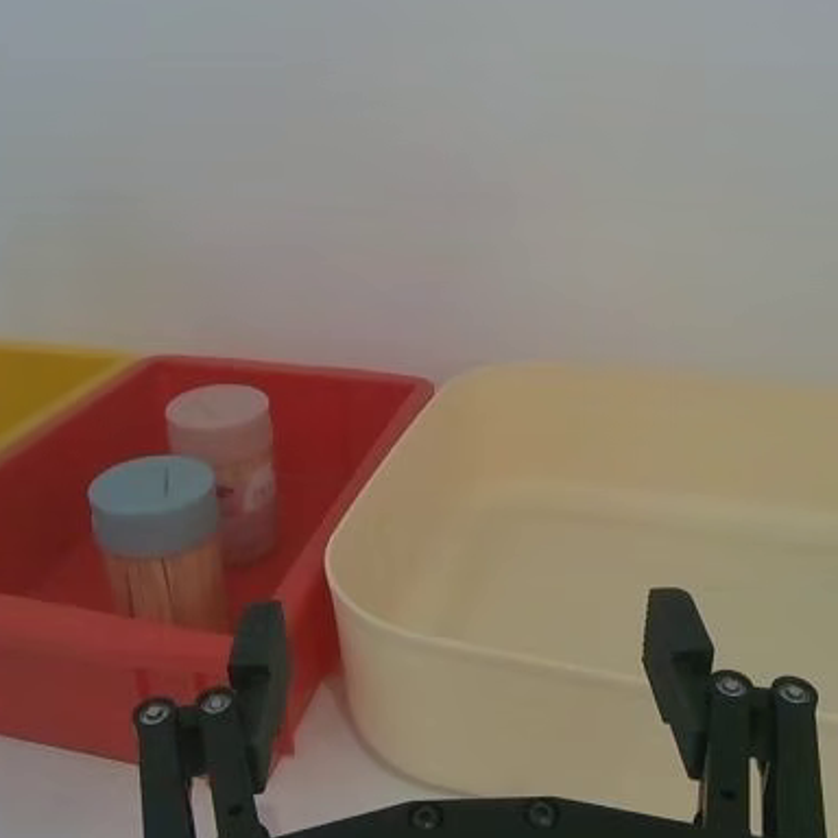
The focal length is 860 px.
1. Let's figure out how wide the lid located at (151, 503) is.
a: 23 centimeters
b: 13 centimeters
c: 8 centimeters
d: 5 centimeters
d
